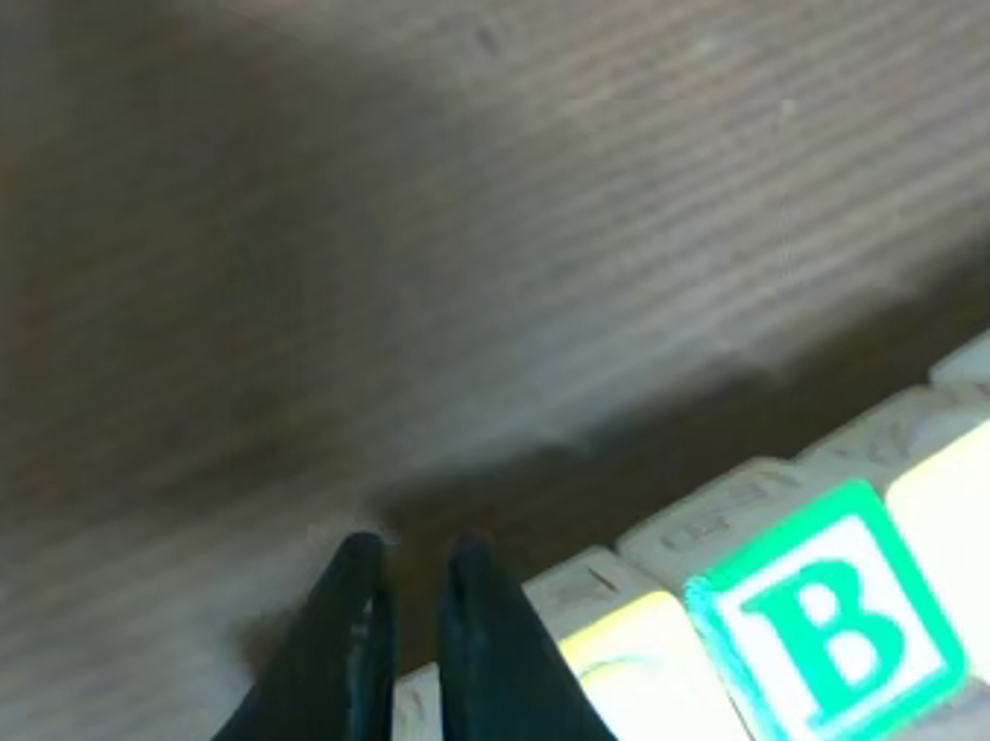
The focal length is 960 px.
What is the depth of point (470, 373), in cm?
15.3
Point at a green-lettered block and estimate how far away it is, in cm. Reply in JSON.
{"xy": [815, 607], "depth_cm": 12.3}
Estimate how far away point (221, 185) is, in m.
0.154
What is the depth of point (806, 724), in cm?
12.1
